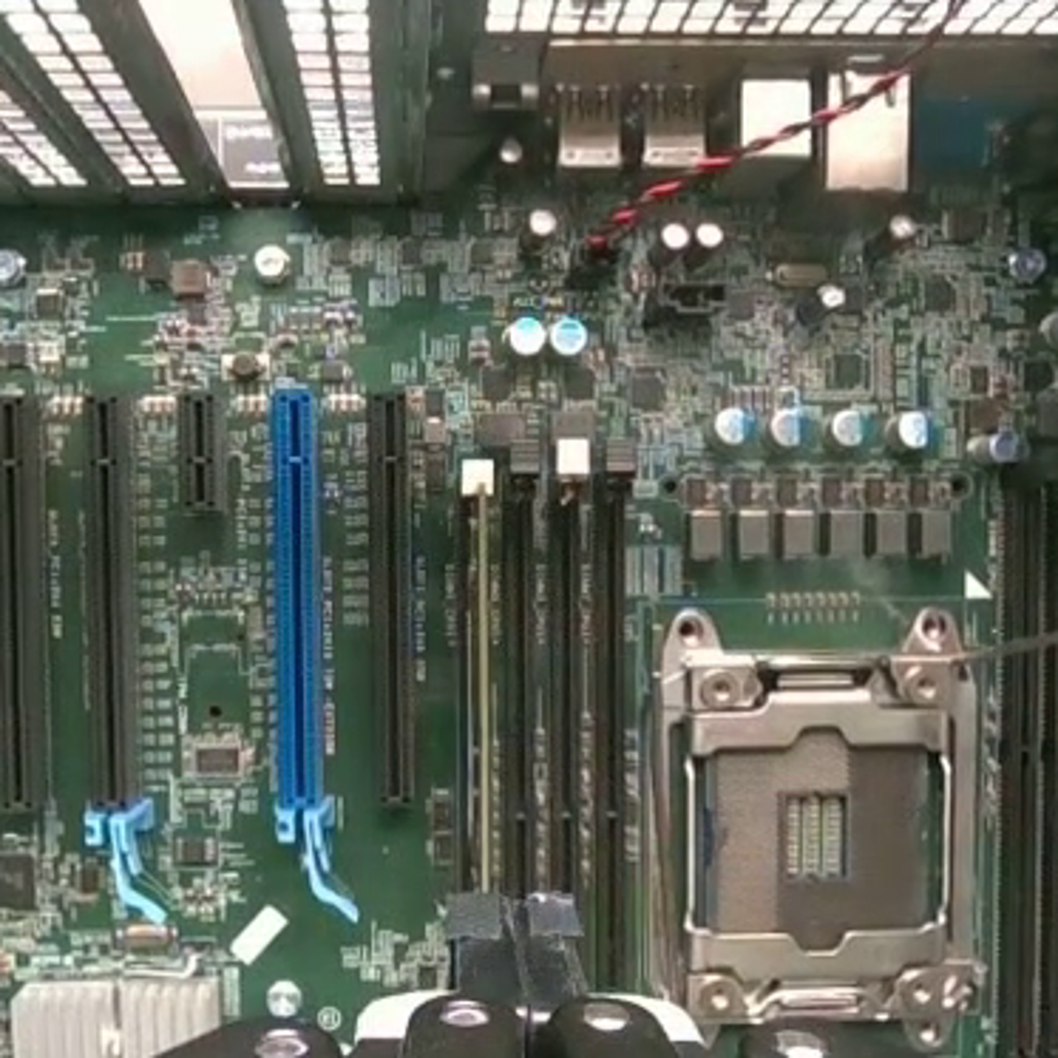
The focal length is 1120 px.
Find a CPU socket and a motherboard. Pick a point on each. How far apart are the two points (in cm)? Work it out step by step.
CPU socket: at (818, 775), depth ~ 25.3 cm
Motherboard: at (412, 557), depth ~ 25.2 cm
Gap in the image plane ~ 10.5 cm
Depth gap = 25.3 - 25.2 = 0.1 cm
Distance = sqrt(gap in the image plane**2 + depth gap**2) = sqrt(10.5**2 + 0.1**2) = 10.5 cm
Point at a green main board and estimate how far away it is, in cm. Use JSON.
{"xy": [395, 299], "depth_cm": 25.0}
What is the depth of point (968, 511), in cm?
25.6
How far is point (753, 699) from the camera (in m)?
0.253
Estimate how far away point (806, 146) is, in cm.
22.4
